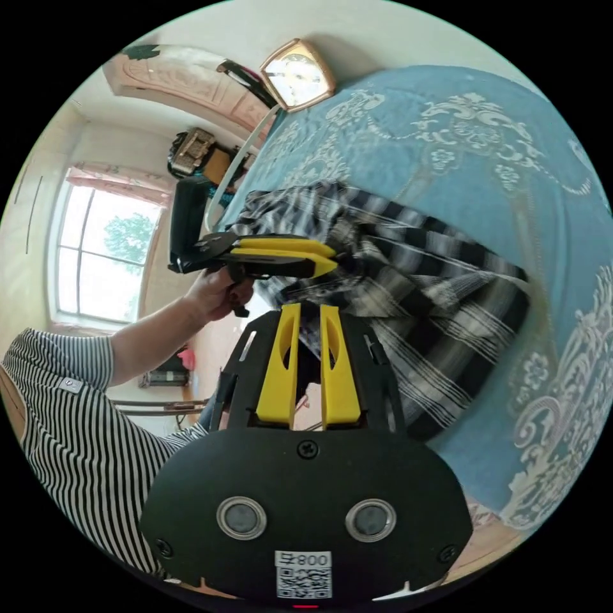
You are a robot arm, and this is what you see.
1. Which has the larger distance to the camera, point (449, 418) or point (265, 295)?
point (265, 295)
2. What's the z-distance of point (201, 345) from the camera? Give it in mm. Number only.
2870
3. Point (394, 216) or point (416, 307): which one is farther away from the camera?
point (394, 216)
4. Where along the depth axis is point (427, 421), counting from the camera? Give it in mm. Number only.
174
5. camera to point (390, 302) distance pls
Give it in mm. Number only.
231
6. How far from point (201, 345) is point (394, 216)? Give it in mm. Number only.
3437
